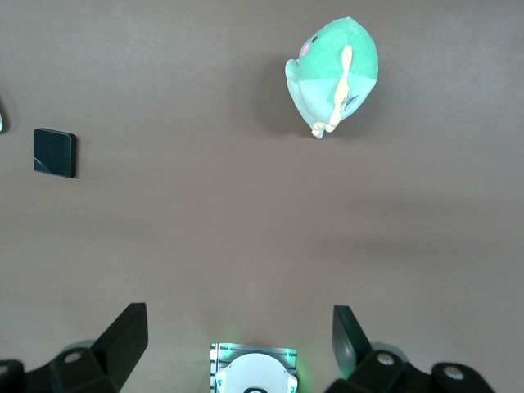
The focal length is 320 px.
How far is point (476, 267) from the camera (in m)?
0.632
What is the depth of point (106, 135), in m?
0.594
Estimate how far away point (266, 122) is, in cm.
57.5
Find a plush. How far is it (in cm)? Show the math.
Pixel: (332, 77)
Endpoints: (304, 43), (359, 105)
Size in the image = sqrt((359 - 304)**2 + (105 - 43)**2) = 83 px
Real size ~ 10.8 cm
Depth = focal length * real size / size in the image = 320 * 10.8 / 83 = 41.6 cm
